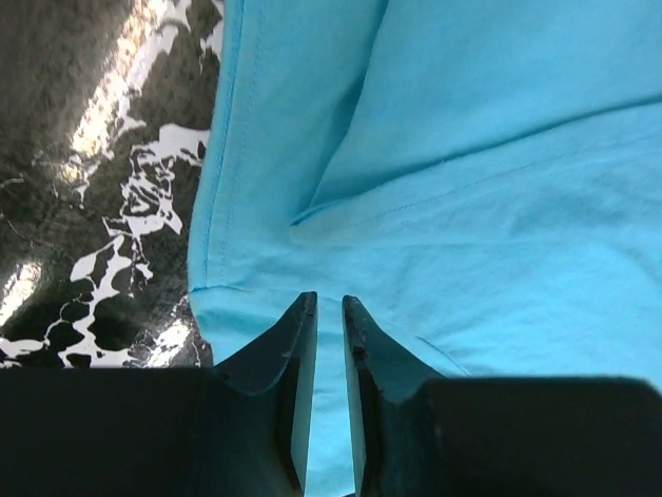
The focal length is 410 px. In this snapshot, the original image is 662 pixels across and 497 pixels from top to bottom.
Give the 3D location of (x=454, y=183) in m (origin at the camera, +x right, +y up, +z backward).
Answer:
(0.049, 0.026, -0.161)

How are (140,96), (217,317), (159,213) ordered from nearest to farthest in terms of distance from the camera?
1. (140,96)
2. (159,213)
3. (217,317)

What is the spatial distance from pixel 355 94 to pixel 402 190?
0.129ft

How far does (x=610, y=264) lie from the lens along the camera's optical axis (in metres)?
0.202

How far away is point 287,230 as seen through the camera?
0.544 feet

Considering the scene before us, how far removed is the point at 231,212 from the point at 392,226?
6.4 centimetres

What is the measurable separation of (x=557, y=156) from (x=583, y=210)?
1.08 inches

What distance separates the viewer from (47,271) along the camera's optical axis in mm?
162

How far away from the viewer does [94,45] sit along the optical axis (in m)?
0.127

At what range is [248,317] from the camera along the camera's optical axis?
0.603 ft

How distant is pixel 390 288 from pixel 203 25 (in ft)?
0.416

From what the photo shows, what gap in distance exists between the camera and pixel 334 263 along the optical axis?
179 mm

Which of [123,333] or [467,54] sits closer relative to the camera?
[467,54]

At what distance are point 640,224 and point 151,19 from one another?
19.9cm

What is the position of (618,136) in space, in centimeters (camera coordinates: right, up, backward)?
(11.2, 4.3, -15.7)

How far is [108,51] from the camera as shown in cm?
12.8

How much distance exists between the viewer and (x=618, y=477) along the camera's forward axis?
2.9 cm

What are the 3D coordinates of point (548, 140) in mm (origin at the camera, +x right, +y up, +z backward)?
(84, 41, -156)

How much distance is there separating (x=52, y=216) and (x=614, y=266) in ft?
0.825

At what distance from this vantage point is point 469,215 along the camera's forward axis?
0.172 meters

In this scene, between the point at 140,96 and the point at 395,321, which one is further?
the point at 395,321

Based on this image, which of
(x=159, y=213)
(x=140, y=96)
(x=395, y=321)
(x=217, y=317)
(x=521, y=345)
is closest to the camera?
(x=140, y=96)
